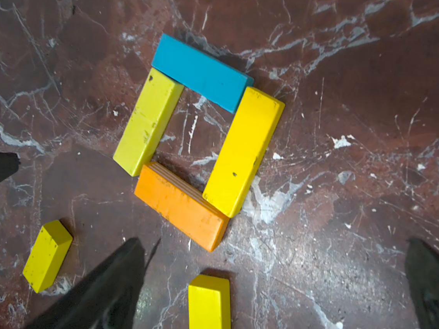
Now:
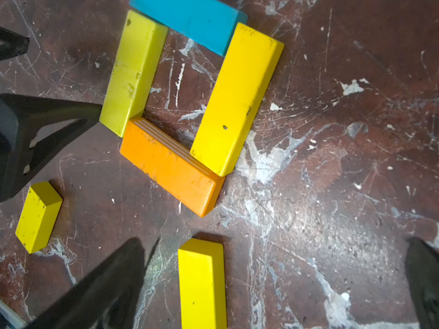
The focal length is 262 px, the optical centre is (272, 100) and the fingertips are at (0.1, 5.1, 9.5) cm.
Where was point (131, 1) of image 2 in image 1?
[152, 62]
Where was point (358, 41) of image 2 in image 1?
[345, 104]
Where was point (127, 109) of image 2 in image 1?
[141, 154]
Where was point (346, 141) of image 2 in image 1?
[337, 186]
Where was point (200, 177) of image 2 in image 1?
[210, 215]
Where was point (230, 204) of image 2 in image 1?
[236, 242]
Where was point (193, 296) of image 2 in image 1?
out of view
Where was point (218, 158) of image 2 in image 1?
[228, 201]
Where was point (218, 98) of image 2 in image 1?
[229, 149]
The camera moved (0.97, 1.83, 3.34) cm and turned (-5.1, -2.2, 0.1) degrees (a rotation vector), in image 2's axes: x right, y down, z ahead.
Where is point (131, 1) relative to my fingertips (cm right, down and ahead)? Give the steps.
Same point in image 1: (152, 62)
Lens distortion: small, but non-square pixels can throw off triangulation
Depth by eye: about 19.6 cm
Right of the camera: about -10.5 cm
Down from the camera: about -6.9 cm
Offset = (right, down, depth) - fingertips = (-10.5, -6.9, 19.6) - (0.1, 5.1, 9.5) = (-10.6, -12.0, 10.1) cm
Between the fingers? no
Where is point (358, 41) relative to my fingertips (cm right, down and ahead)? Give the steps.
Same point in image 1: (345, 104)
Lens distortion: small, but non-square pixels can throw off triangulation
Depth by eye: about 15.2 cm
Right of the camera: about 5.0 cm
Down from the camera: about -3.2 cm
Offset = (right, down, depth) - fingertips = (5.0, -3.2, 15.2) - (0.1, 5.1, 9.5) = (4.9, -8.3, 5.7) cm
Between the fingers? no
